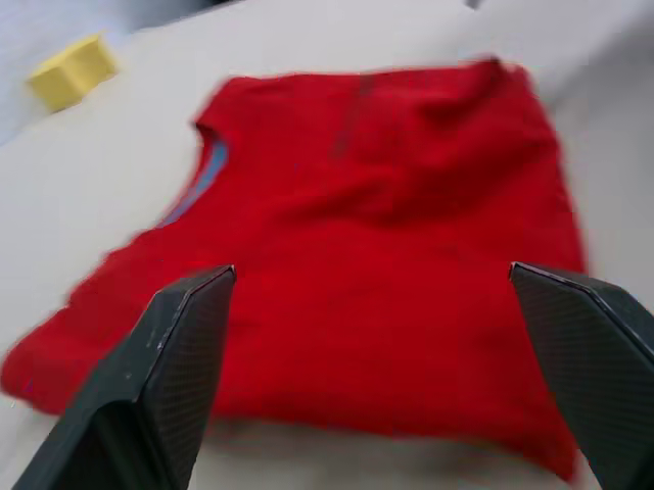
How much distance separates the camera from the point at (639, 313), in cm?
=> 6.6 cm
How much distance separates the camera from the point at (324, 219), in cm?
=> 19.2 cm
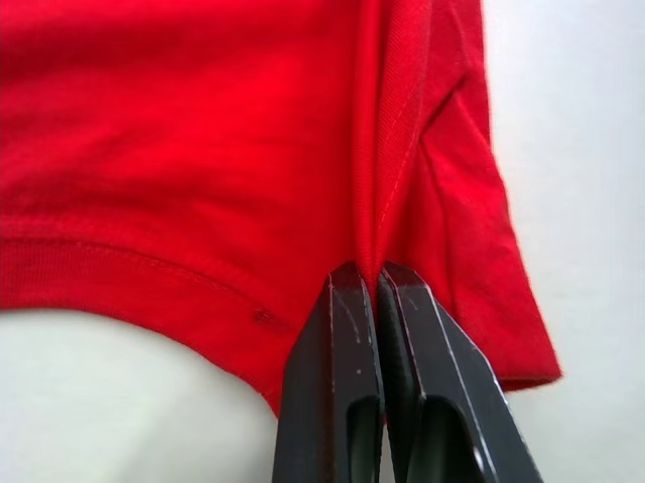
How much distance separates the camera from the cloth seen at (302, 152), in cm?
=> 10.9 cm
How much distance separates the camera from the point at (228, 163), in cm?
=> 10.4 cm
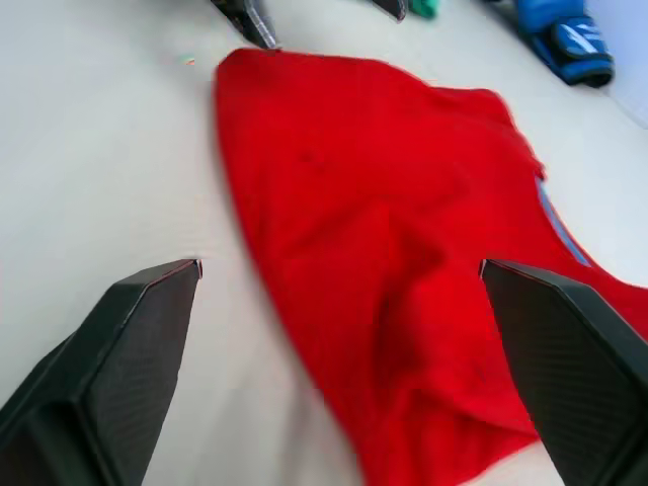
How much distance separates the camera from the t-shirt seen at (405, 234), in cm?
=> 19.1 cm
How much distance separates the camera from the point at (396, 281), in cm?
=> 16.9 cm
